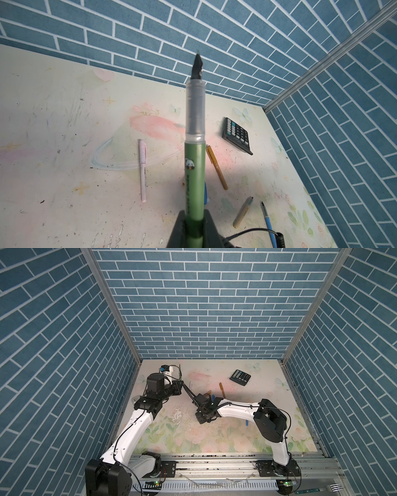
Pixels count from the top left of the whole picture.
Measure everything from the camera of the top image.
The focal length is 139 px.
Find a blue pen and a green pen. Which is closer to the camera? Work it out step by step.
Blue pen: pixel (267, 221), depth ≈ 43.2 cm
Green pen: pixel (194, 171), depth ≈ 7.5 cm
Depths: 7.5 < 43.2
Answer: green pen
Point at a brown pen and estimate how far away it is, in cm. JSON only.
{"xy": [216, 167], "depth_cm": 43.9}
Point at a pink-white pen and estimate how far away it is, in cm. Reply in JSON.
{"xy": [143, 171], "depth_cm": 32.6}
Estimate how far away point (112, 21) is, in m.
0.34
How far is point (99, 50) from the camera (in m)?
0.39
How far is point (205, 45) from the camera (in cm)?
44.8
